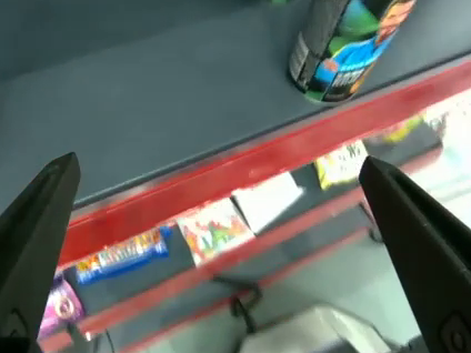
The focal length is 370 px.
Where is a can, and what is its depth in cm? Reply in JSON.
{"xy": [362, 6], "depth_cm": 23.9}
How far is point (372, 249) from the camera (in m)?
1.222
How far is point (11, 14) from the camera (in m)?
0.350
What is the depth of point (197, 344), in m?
1.029
